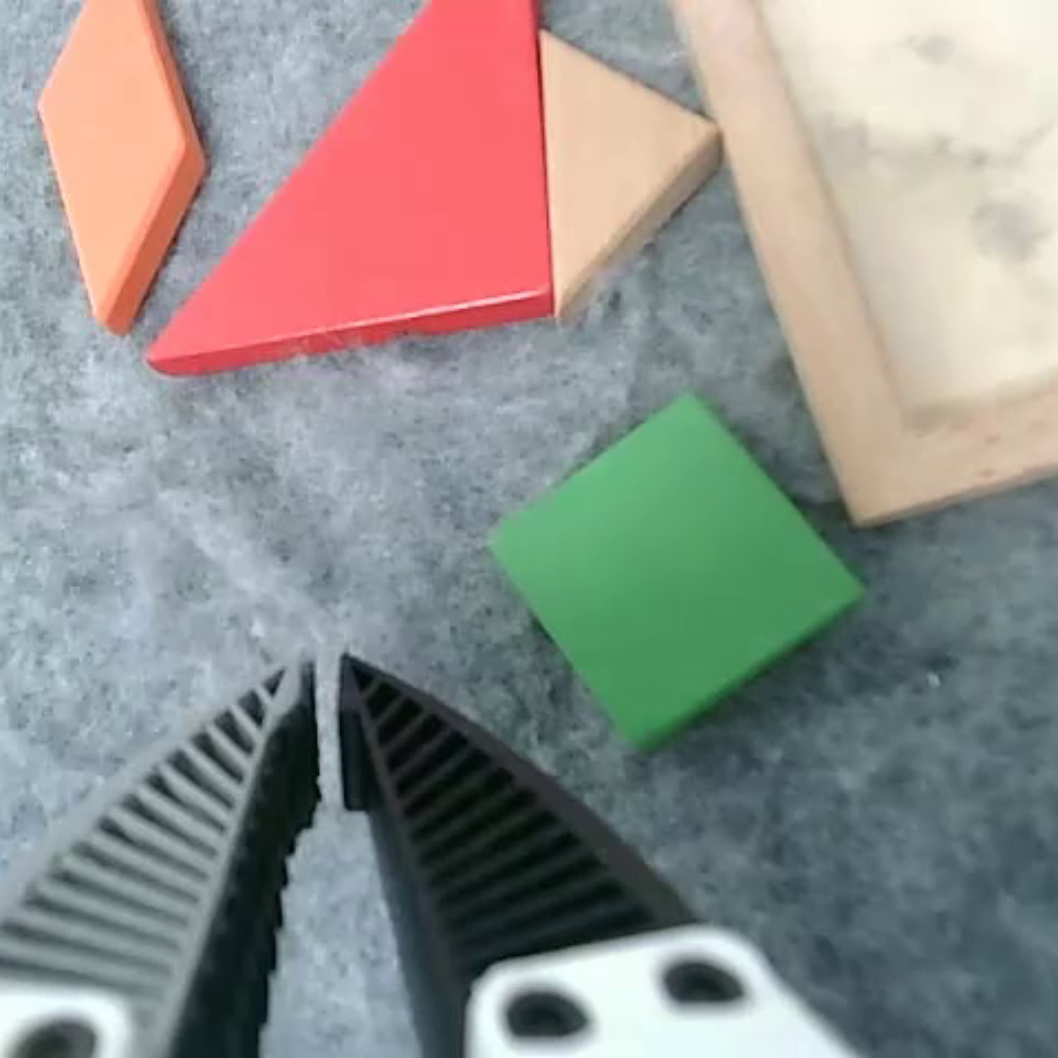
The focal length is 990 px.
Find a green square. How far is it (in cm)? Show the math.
Pixel: (677, 565)
Opposite edges: (558, 647), (781, 490)
Apparent span = √((781 − 558)² + (647 − 490)²) = 273 px
Actual span ≈ 3.4 cm
Distance from the camera = focal length × actual span / apparent span = 990 × 3.4 / 273 = 12.3 cm
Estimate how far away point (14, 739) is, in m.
0.170
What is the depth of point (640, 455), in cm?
12.9
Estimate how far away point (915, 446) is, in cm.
11.7
